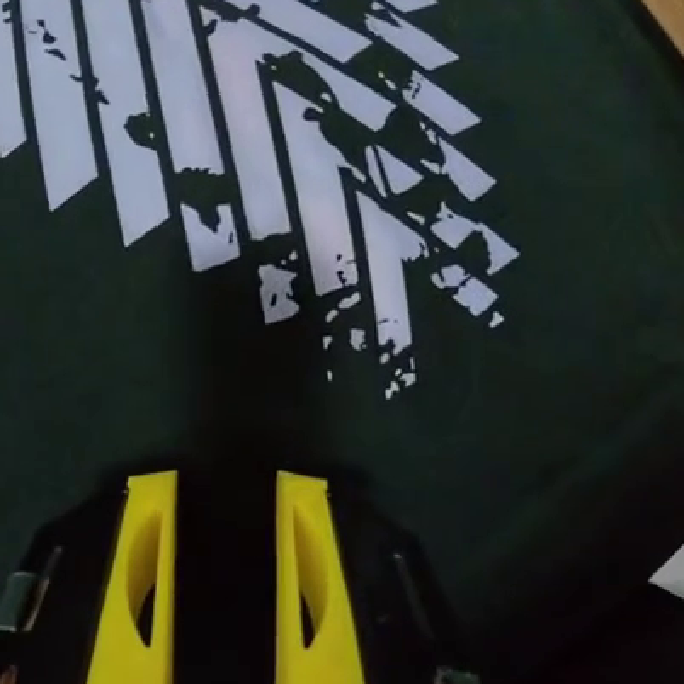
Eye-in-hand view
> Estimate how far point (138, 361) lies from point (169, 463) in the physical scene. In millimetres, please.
I'd say 46 mm.
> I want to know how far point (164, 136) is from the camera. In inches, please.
7.7 in from the camera.
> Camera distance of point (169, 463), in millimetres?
188 mm, roughly.
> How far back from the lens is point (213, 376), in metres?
About 0.197 m.
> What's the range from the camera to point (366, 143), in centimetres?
I'd estimate 22.1 cm.
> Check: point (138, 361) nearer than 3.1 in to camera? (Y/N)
N.
